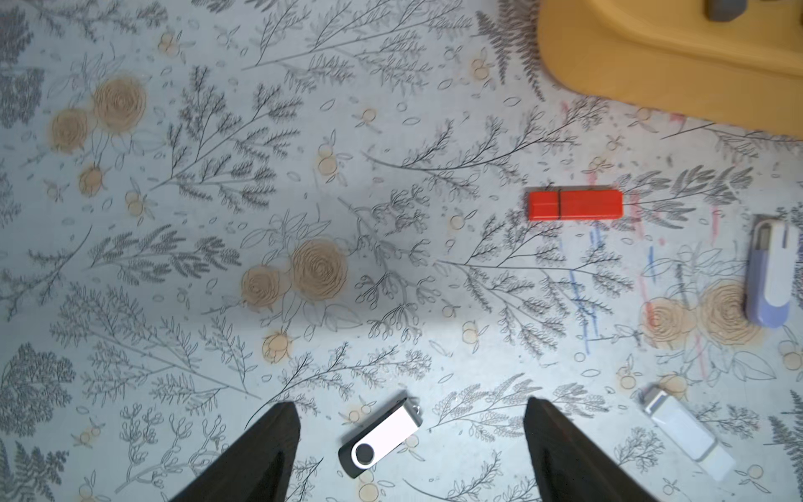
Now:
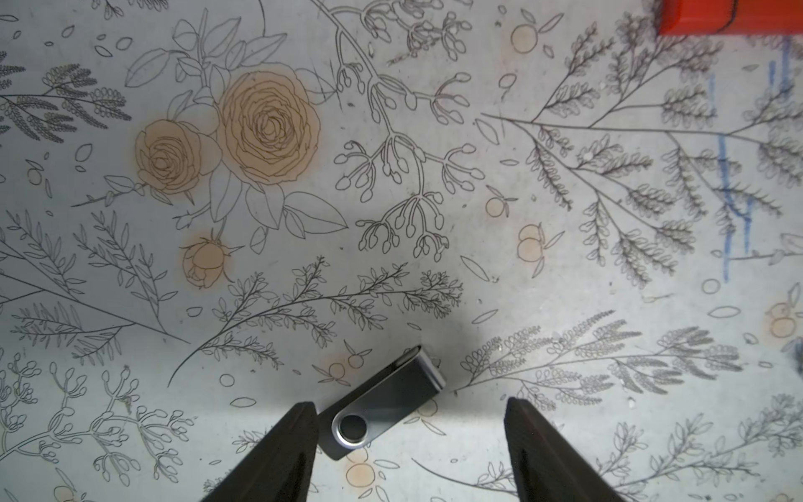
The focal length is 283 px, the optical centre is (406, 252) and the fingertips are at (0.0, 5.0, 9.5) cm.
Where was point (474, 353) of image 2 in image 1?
[440, 403]
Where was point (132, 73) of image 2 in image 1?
[244, 241]
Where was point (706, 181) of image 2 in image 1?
[566, 295]
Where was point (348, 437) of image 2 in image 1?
[361, 461]
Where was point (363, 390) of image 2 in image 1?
[371, 428]
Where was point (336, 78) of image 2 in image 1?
[356, 243]
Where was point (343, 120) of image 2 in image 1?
[360, 264]
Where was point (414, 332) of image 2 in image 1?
[402, 389]
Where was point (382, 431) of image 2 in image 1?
[383, 456]
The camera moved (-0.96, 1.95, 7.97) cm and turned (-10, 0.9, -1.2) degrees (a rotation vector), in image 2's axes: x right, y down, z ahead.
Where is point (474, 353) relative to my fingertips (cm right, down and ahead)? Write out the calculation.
Same point in image 1: (440, 403)
Lens distortion: small
Corrected for the turn = (440, 403) rotated by (10, -0.9, 1.2) degrees = (431, 345)
Shift in x = 431 - 474 = -43 px
Pixels from centre = 431 - 406 = 25 px
Depth = (focal length · move right - pixels from centre · move ahead) / shift = (283 · (-0.96) - 25 · 7.97) / (-43) = (-271.68 - 199.25) / (-43) = -470.93 / (-43) = 11.0 cm
Right of the camera ≈ 2.6 cm
Down from the camera ≈ 3.7 cm
Offset = (right, down, depth) - fingertips = (2.6, 3.7, 11.0) - (0.0, 5.0, 9.5) = (2.6, -1.3, 1.5) cm
Is that point where the fingertips would close? no
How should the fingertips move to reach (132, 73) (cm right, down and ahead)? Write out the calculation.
Same point in image 1: (244, 241)
Lens distortion: small, but non-square pixels can throw off triangulation
Depth by eye ≈ 10.4 cm
Right of the camera ≈ -10.1 cm
Down from the camera ≈ -6.2 cm
Offset = (right, down, depth) - fingertips = (-10.1, -6.2, 10.4) - (0.0, 5.0, 9.5) = (-10.1, -11.2, 0.9) cm
Is that point where the fingertips would close? no
